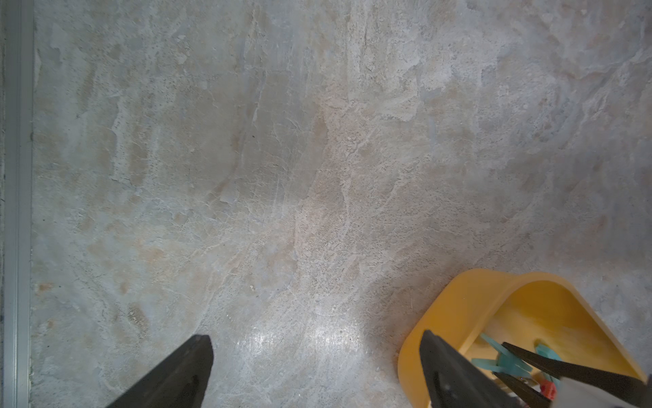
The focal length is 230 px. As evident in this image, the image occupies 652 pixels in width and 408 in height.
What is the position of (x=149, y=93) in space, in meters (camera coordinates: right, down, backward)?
(-0.133, -0.088, -0.181)

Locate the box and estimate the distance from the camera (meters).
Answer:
(458, 307), 0.187 meters

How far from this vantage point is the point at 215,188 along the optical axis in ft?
0.626

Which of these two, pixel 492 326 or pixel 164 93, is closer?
pixel 164 93

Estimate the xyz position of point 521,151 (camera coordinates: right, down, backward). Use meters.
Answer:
(0.213, -0.059, -0.239)

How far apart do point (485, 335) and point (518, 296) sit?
0.049 metres

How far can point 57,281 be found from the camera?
17.5 cm

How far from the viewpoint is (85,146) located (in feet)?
0.575

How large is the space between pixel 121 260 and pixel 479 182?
13.04 inches

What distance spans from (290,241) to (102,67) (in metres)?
0.193

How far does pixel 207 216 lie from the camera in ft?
0.625

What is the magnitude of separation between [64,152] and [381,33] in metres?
0.277

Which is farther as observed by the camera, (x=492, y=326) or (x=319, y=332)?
(x=492, y=326)

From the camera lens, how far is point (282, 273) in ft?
0.661

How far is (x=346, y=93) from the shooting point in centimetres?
20.6

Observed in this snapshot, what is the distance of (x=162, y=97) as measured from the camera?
0.599 feet

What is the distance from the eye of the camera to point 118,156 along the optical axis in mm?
179

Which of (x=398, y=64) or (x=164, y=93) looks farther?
(x=398, y=64)
